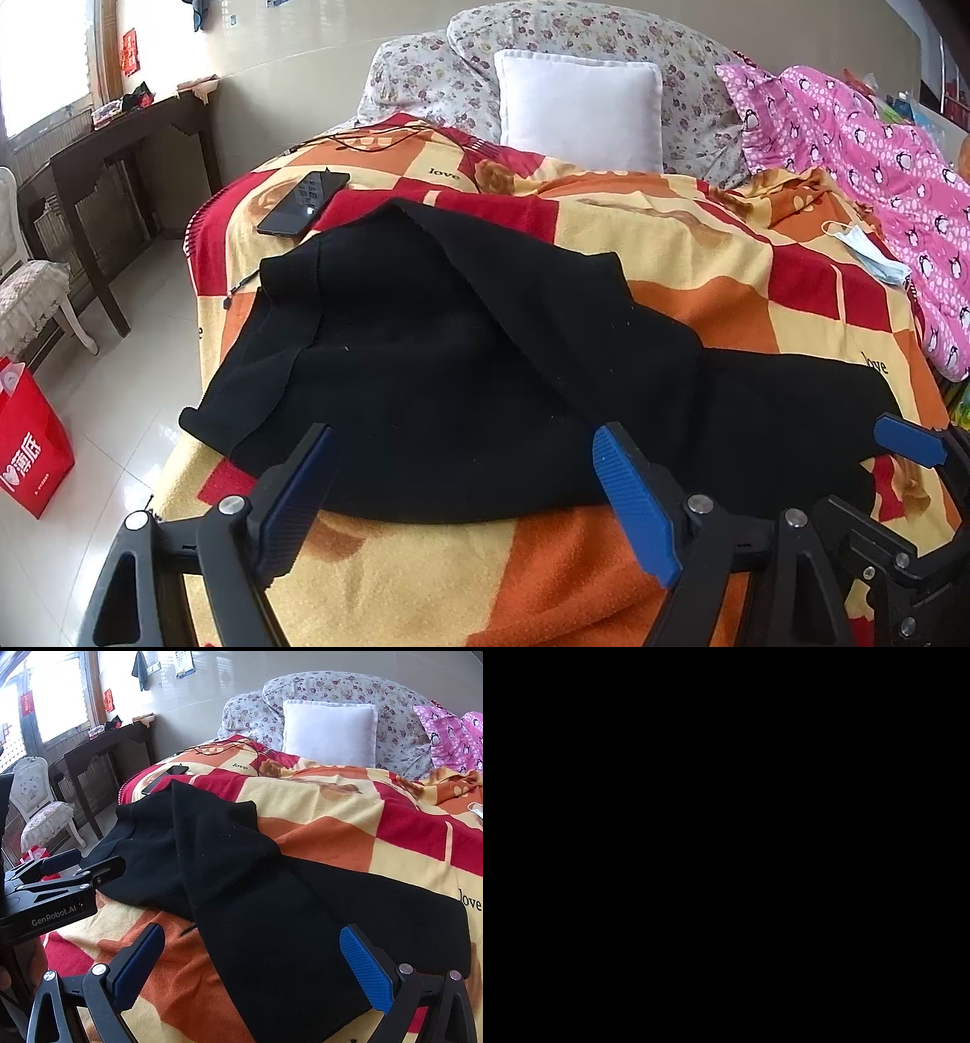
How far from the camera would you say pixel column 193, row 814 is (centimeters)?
29.5 centimeters
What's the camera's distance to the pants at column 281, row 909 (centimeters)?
19.0 centimeters
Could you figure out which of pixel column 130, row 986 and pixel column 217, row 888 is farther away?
pixel column 217, row 888
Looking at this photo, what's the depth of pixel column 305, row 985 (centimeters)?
13.5 centimeters
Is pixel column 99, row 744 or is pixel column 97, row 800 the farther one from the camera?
pixel column 97, row 800
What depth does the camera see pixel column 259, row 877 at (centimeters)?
22.2 centimeters
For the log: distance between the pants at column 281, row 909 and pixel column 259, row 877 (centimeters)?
4.5 centimeters
